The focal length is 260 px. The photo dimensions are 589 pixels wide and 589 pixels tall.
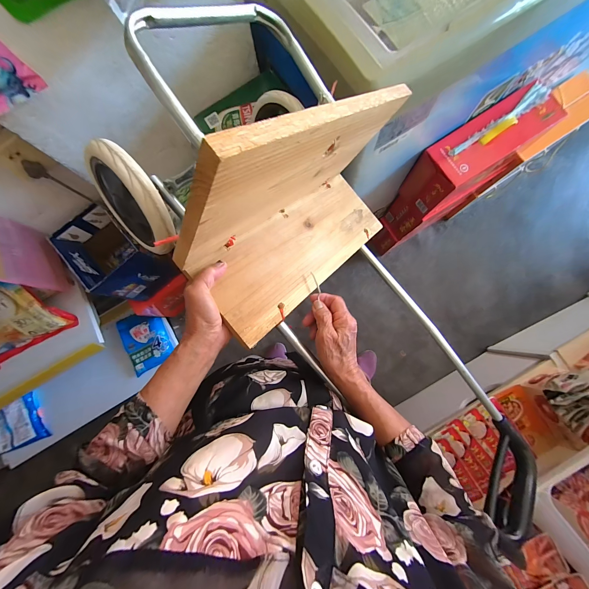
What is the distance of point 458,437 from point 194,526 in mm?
876

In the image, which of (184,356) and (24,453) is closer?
(184,356)

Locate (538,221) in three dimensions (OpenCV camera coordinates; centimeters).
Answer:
(110.1, -33.0, 119.4)

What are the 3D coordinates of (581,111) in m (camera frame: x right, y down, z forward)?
(0.911, -0.581, 0.837)

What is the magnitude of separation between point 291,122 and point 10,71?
47.3cm

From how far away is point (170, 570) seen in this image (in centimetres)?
14.2

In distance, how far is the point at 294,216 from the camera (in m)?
0.426

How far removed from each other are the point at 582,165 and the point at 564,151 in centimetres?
10.3

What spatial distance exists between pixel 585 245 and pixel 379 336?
987mm

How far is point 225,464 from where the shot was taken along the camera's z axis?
204 mm

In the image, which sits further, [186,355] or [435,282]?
[435,282]

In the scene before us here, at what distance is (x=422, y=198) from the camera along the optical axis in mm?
760

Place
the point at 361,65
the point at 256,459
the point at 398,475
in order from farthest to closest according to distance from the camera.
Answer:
the point at 361,65, the point at 398,475, the point at 256,459

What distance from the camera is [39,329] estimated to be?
0.763 metres

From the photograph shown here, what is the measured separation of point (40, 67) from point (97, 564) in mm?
616

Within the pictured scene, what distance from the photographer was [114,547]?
14.6cm

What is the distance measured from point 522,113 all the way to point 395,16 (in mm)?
476

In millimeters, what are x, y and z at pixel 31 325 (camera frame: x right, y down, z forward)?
(-740, 86, 743)

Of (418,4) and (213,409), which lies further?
(418,4)

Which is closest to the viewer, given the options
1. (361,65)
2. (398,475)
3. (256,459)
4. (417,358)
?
(256,459)

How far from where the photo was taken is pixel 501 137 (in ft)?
2.058

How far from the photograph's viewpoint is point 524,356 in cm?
91.4

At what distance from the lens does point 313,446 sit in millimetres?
247
